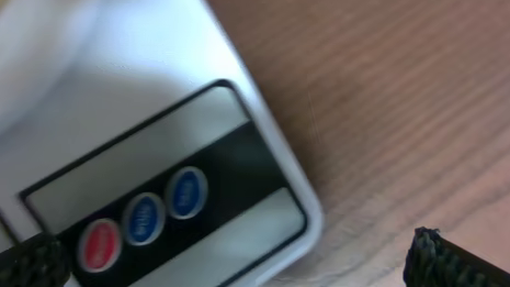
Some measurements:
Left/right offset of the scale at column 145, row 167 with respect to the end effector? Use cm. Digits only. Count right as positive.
-2.6

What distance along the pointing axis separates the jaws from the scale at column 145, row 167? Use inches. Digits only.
0.7

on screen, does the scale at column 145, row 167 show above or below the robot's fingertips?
above

